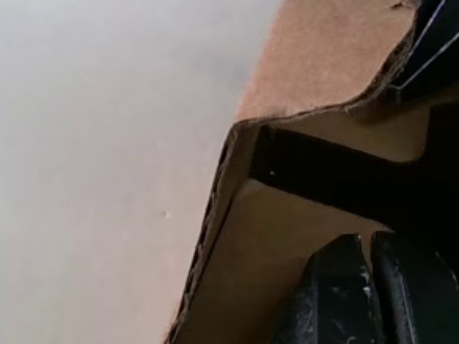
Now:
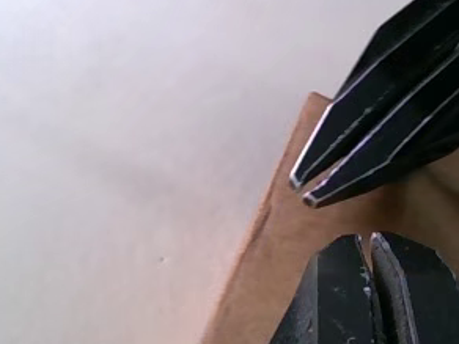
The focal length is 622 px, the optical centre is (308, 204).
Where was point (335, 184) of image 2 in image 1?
moved
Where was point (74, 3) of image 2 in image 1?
out of view
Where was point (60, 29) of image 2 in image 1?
out of view
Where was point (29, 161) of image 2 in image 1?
[7, 114]
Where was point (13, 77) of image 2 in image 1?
out of view
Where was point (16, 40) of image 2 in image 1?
out of view
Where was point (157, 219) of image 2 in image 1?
[156, 168]
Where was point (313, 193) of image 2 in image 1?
moved
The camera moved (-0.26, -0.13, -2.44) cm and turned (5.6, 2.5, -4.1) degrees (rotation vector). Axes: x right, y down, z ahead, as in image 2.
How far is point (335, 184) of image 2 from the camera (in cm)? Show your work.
Match in image 1: it moved, so can't triangulate
Estimated depth ≈ 12.8 cm
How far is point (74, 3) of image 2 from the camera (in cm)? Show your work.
Match in image 1: out of view, so can't triangulate
Estimated depth ≈ 26.3 cm
